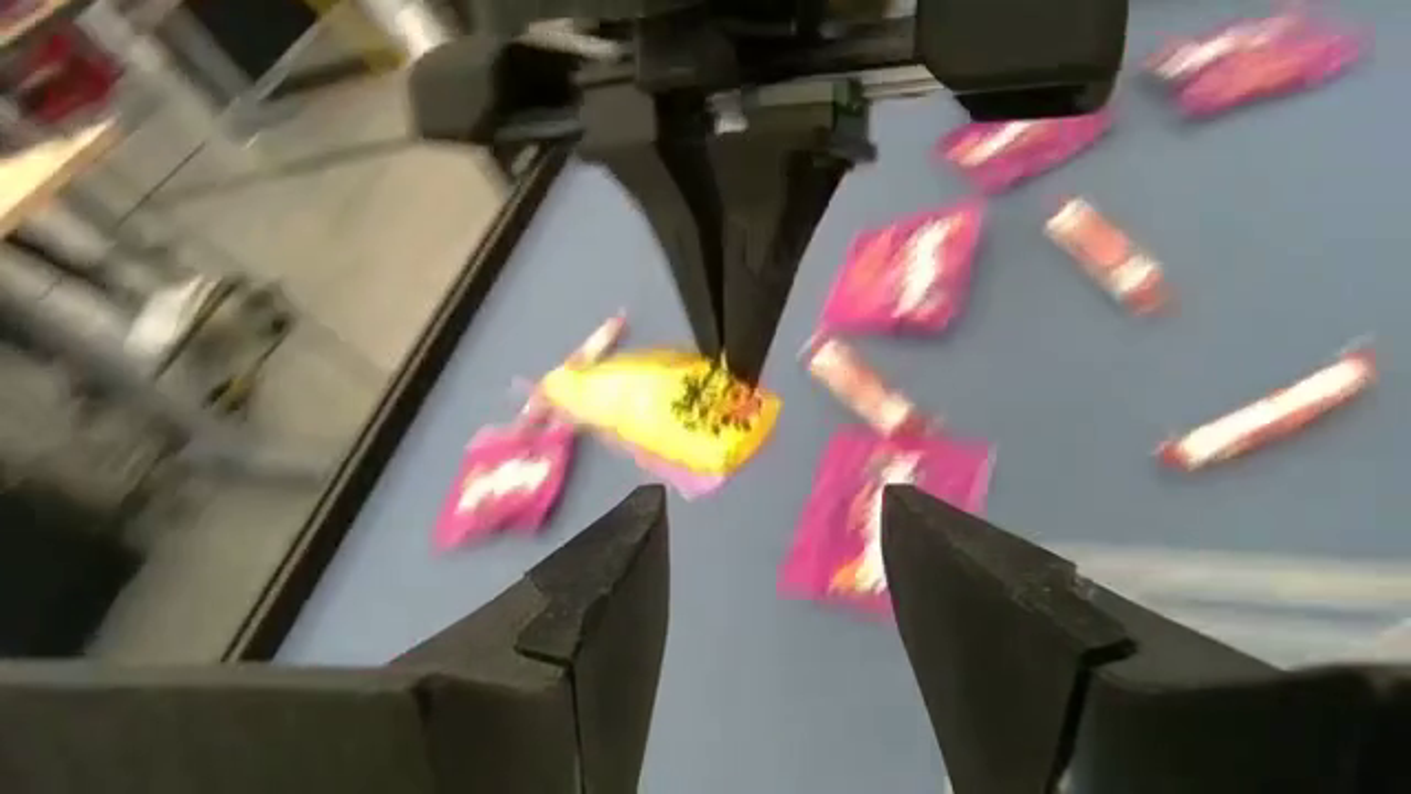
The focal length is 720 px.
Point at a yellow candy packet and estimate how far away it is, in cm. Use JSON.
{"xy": [664, 398], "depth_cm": 18.6}
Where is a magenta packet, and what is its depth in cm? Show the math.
Location: (898, 290)
Opposite edges: (843, 265), (971, 265)
Apparent span = 971 - 843 = 128 px
True span ≈ 6.9 cm
Distance = focal length · true span / apparent span = 720 · 6.9 / 128 = 38.8 cm
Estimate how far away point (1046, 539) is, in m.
0.270
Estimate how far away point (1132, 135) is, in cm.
37.8
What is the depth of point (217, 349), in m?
2.663
